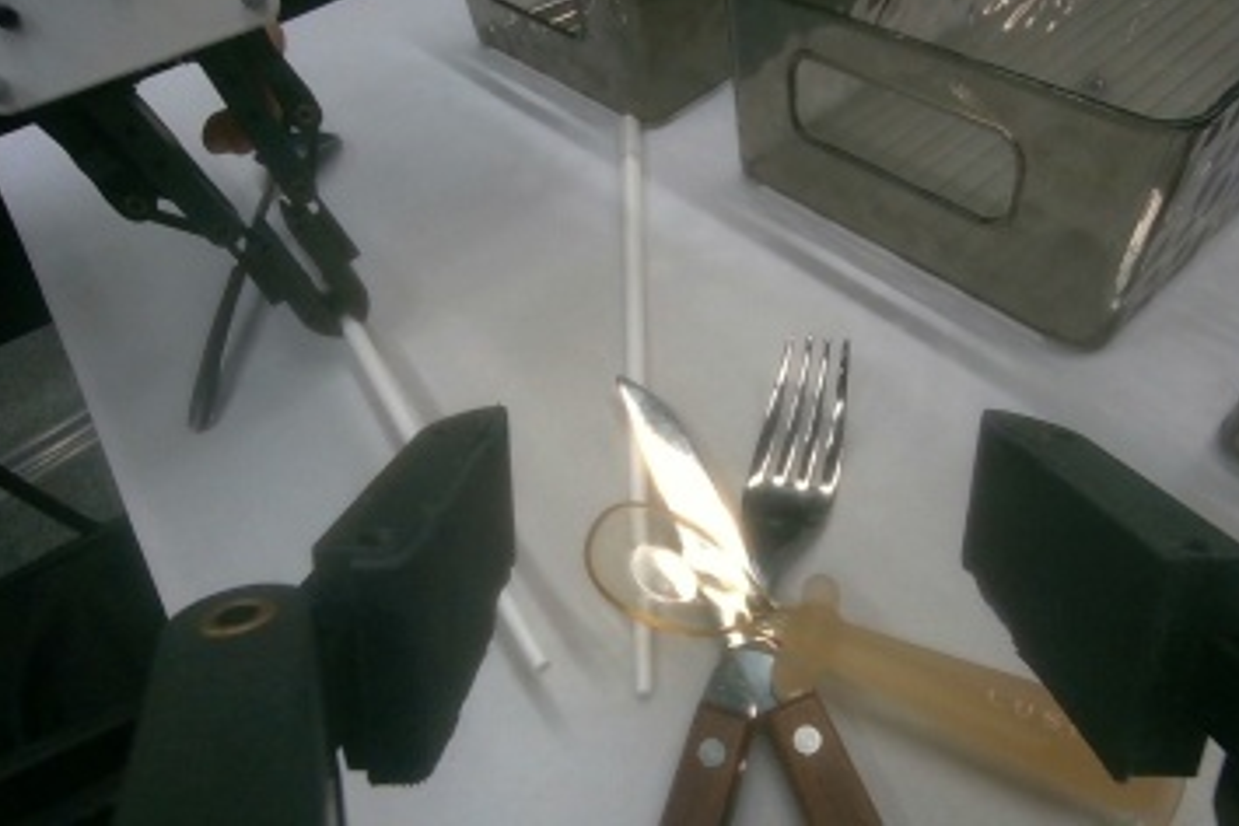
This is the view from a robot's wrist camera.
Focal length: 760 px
Question: How wide does the fork seen at [799, 449] measure, in mm? A rough figure will do.
Answer: 23

Question: Estimate the camera's range to the translucent amber handle seen at [988, 712]. In mm, please. A rough figure will do.
Answer: 153

Question: Not the pixel distance, the real one: how far is the fork seen at [799, 449] from the translucent amber handle seen at [988, 712], in mm? A rough figure will do.
Answer: 84

Question: what is distance of the fork seen at [799, 449] to the camera
In mm, please. A rough figure will do.
Answer: 215

